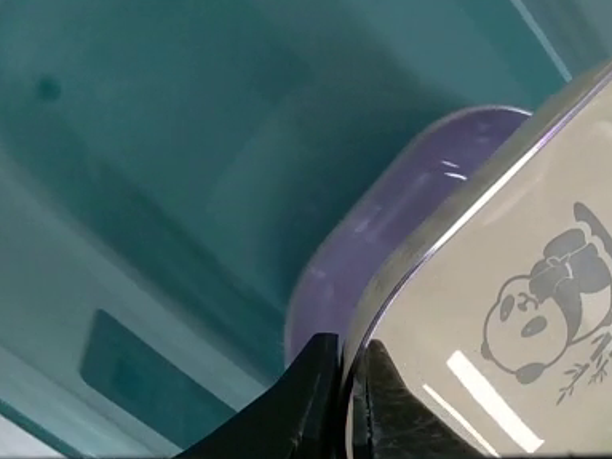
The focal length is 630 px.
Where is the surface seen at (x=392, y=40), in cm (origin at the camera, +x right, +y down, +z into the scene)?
(3.5, -7.5, 25.6)

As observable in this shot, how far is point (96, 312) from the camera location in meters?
0.24

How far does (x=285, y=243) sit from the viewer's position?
0.26 meters

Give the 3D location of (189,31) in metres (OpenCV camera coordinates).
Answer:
(-0.041, -0.071, 0.236)

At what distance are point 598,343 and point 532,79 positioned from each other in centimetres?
13.5

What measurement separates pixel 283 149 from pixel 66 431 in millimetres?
136

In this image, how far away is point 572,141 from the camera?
17.4cm

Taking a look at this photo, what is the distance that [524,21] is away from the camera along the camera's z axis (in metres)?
0.27

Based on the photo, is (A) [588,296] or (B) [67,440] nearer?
(A) [588,296]

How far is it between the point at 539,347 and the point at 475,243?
0.04 meters

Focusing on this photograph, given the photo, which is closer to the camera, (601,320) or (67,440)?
(601,320)

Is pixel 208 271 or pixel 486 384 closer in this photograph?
pixel 486 384

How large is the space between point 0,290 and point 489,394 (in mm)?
173

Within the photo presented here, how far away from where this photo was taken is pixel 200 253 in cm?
24.7

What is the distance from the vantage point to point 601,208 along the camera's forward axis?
181 mm

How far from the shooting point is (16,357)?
0.773 ft

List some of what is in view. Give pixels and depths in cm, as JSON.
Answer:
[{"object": "purple plate", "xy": [408, 186], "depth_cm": 24.4}]

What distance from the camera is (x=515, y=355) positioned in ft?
0.60
